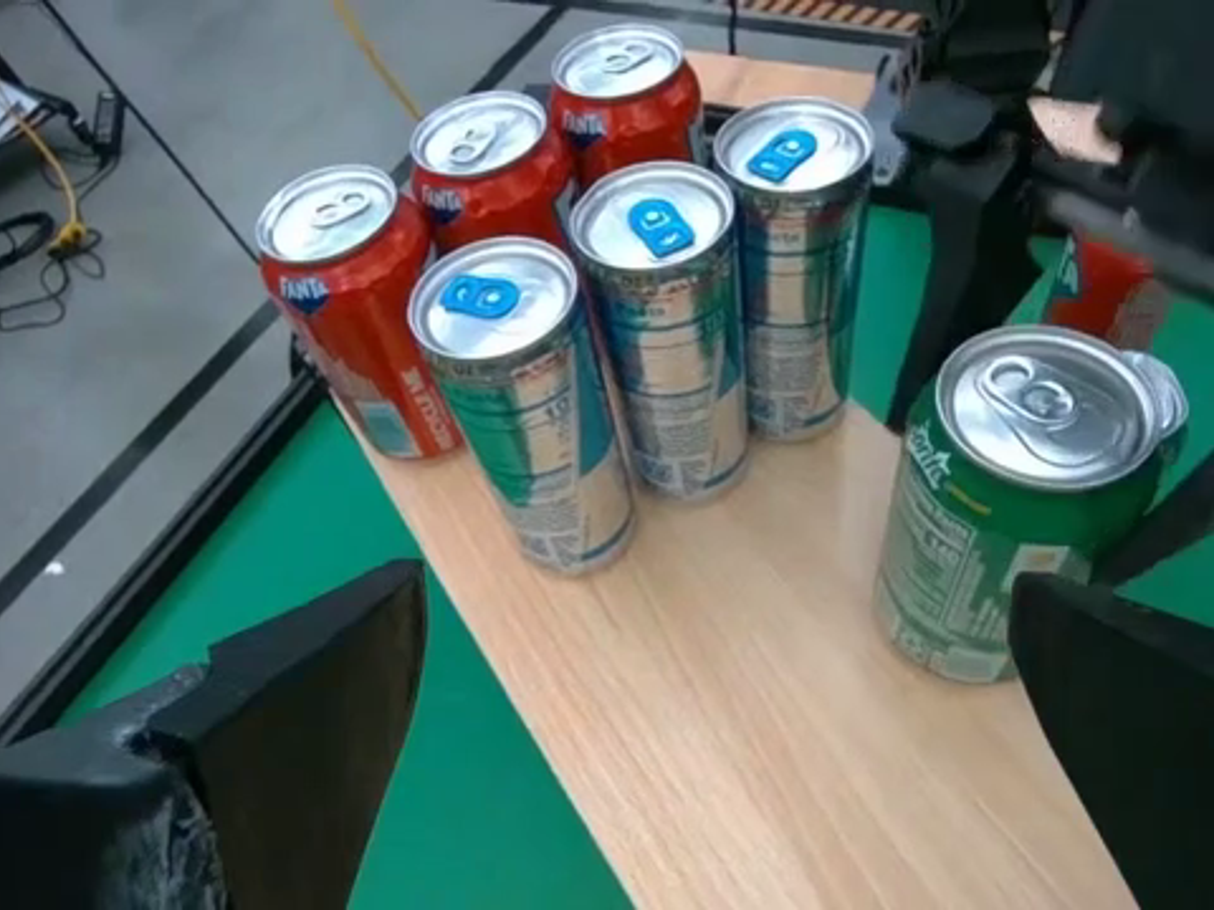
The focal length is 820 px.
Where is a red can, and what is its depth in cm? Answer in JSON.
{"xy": [342, 231], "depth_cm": 29.6}
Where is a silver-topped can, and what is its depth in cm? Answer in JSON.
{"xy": [792, 147], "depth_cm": 26.7}
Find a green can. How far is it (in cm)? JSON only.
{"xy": [1028, 476], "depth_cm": 20.0}
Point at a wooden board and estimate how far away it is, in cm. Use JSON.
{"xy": [797, 779], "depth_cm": 28.0}
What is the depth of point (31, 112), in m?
2.56
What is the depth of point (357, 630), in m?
0.09
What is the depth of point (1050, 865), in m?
0.25
